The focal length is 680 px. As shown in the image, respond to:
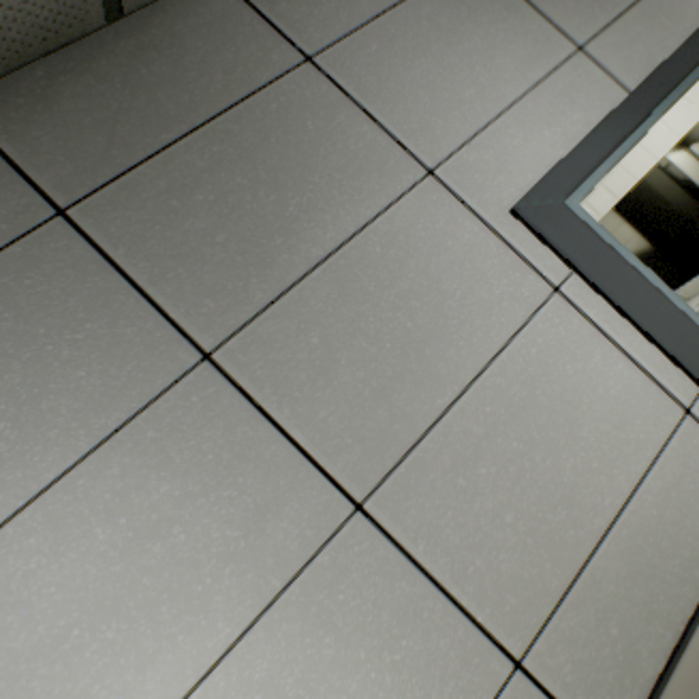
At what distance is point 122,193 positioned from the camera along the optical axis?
172 centimetres

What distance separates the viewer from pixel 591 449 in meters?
1.71

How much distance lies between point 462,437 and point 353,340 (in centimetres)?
36

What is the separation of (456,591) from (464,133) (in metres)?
1.27

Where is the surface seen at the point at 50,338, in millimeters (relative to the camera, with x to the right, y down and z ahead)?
(-639, -29, 1575)

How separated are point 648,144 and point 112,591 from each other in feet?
13.9

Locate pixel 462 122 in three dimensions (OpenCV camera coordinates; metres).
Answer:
(0.35, -0.68, 1.99)

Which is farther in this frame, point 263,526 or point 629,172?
point 629,172

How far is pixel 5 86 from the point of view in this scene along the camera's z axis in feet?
5.78

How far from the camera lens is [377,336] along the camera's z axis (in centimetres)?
171

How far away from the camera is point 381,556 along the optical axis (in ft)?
5.04

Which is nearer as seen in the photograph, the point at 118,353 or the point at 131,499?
the point at 131,499

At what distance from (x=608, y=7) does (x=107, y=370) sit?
2063 millimetres

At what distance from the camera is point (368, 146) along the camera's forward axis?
190cm

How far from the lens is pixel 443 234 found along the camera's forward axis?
1850 mm

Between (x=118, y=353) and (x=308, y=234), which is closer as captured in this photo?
(x=118, y=353)

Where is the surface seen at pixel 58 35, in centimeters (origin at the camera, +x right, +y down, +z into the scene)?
(-72, -79, 177)

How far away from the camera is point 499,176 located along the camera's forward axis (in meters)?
1.95

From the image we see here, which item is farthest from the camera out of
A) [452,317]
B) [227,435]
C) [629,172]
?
[629,172]

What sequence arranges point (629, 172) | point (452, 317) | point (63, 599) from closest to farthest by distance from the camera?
1. point (63, 599)
2. point (452, 317)
3. point (629, 172)

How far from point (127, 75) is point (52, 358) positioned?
788mm

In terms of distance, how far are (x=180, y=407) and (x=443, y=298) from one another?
0.70 metres

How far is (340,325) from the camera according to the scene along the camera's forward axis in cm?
170
